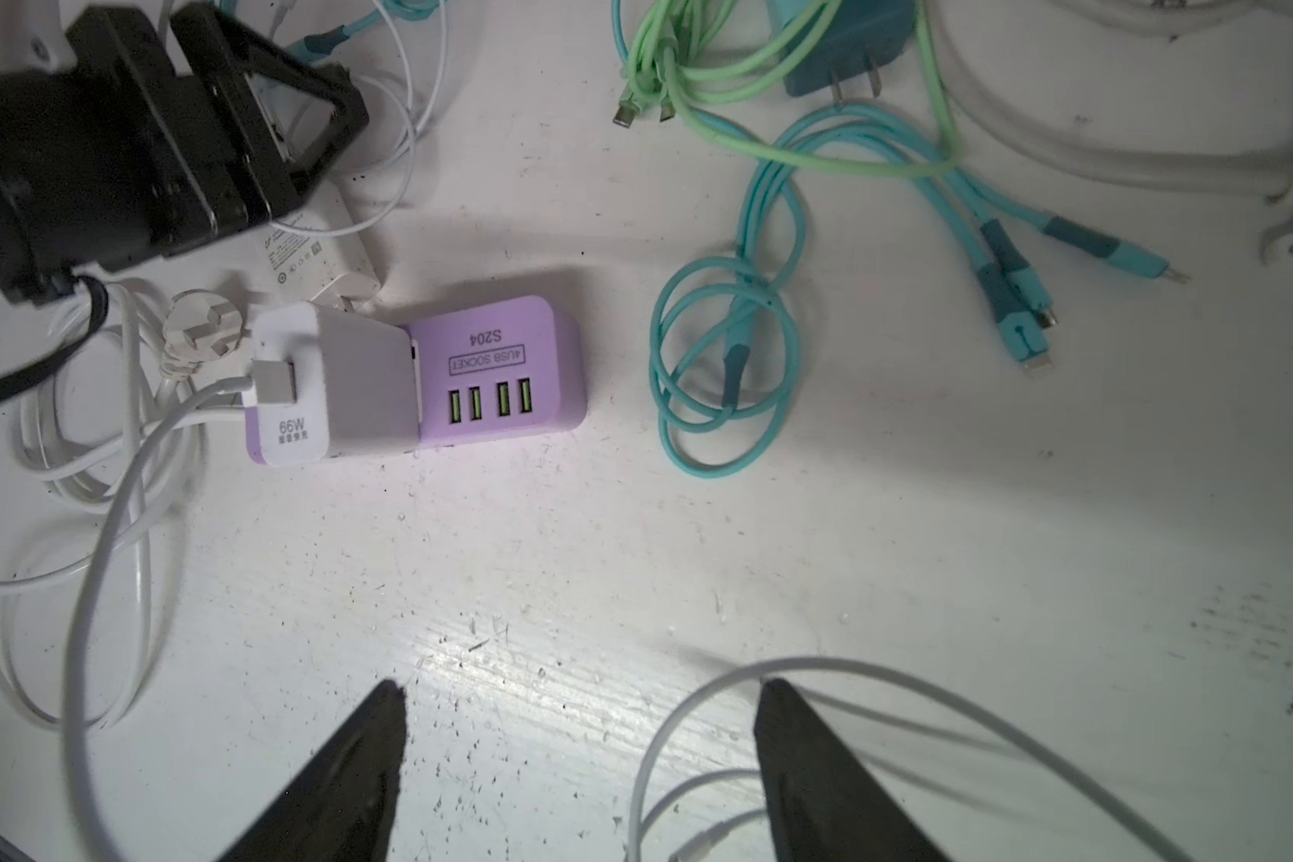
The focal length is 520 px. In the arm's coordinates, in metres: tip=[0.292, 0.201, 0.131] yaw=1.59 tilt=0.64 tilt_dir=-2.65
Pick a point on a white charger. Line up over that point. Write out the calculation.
White charger: pixel (343, 379)
Where the gripper would land: (675, 572)
Error right in the image ≈ -0.100 m
Error up in the image ≈ 0.068 m
Image right, in the arm's axes = (cos(yaw), sin(yaw)) = (cos(1.59), sin(1.59)) = (-0.019, 1.000)
Image up, in the arm's axes = (-sin(yaw), cos(yaw)) = (-1.000, -0.019)
Move = error right · image right + error up · image up = -0.100 · (-0.019, 1.000) + 0.068 · (-1.000, -0.019) = (-0.066, -0.101) m
Goal = tip + move = (0.292, 0.201) + (-0.066, -0.101) = (0.226, 0.100) m
Distance to move = √((-0.066)² + (-0.101)²) = 0.121 m
Lined up to begin with (within 0.02 m)? 0.121 ≥ 0.02, so no
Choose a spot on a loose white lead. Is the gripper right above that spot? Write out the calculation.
Loose white lead: pixel (847, 668)
Where the gripper would land: (675, 572)
Error right in the image ≈ 0.061 m
Error up in the image ≈ -0.029 m
Image right, in the arm's axes = (cos(yaw), sin(yaw)) = (cos(1.59), sin(1.59)) = (-0.019, 1.000)
Image up, in the arm's axes = (-sin(yaw), cos(yaw)) = (-1.000, -0.019)
Move = error right · image right + error up · image up = 0.061 · (-0.019, 1.000) + (-0.029) · (-1.000, -0.019) = (0.028, 0.062) m
Goal = tip + move = (0.292, 0.201) + (0.028, 0.062) = (0.320, 0.263) m
Distance to move = √(0.028² + 0.062²) = 0.068 m
Lined up (within 0.02 m)? 0.068 ≥ 0.02, so no
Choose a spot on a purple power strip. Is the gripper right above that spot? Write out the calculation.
Purple power strip: pixel (495, 372)
Where the gripper would land: (675, 572)
Error right in the image ≈ -0.065 m
Error up in the image ≈ 0.075 m
Image right, in the arm's axes = (cos(yaw), sin(yaw)) = (cos(1.59), sin(1.59)) = (-0.019, 1.000)
Image up, in the arm's axes = (-sin(yaw), cos(yaw)) = (-1.000, -0.019)
Move = error right · image right + error up · image up = -0.065 · (-0.019, 1.000) + 0.075 · (-1.000, -0.019) = (-0.074, -0.066) m
Goal = tip + move = (0.292, 0.201) + (-0.074, -0.066) = (0.218, 0.135) m
Distance to move = √((-0.074)² + (-0.066)²) = 0.099 m
Lined up (within 0.02 m)? 0.099 ≥ 0.02, so no
